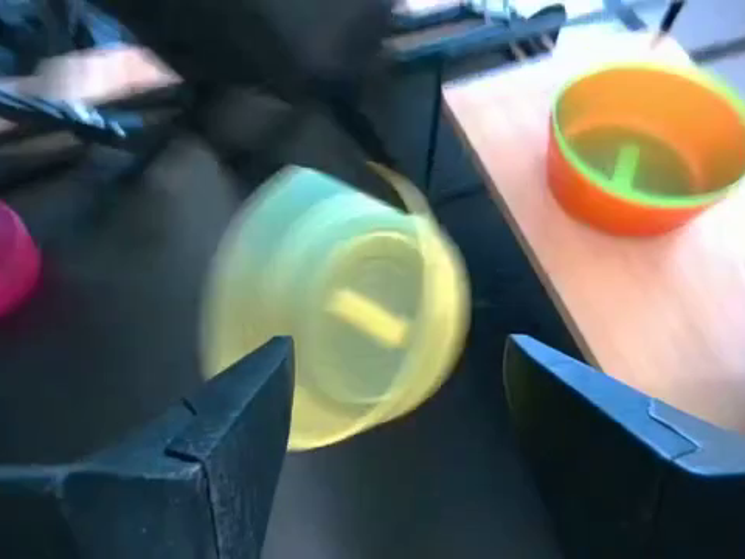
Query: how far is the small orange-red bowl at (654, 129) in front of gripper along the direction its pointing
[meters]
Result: The small orange-red bowl at (654, 129): 0.26 m.
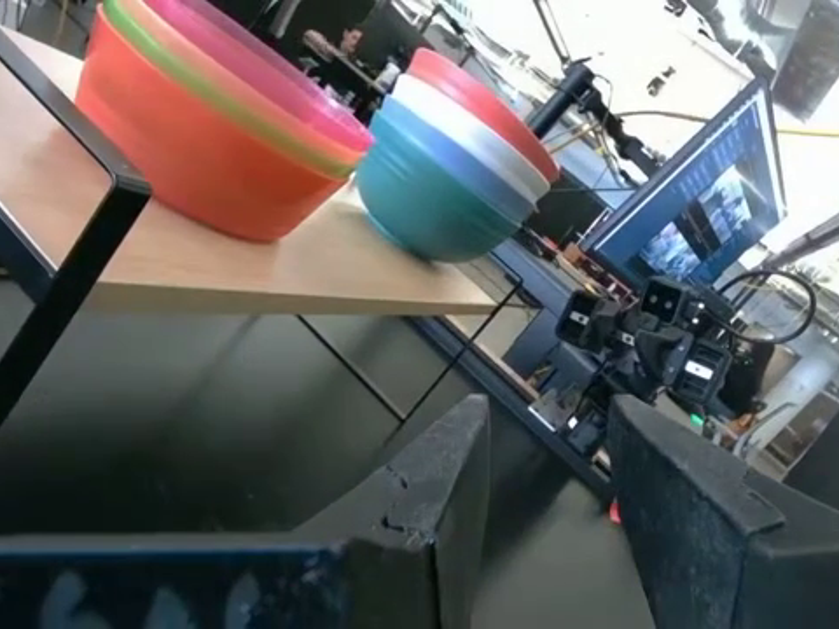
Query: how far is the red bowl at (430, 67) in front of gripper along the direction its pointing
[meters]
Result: The red bowl at (430, 67): 0.34 m.
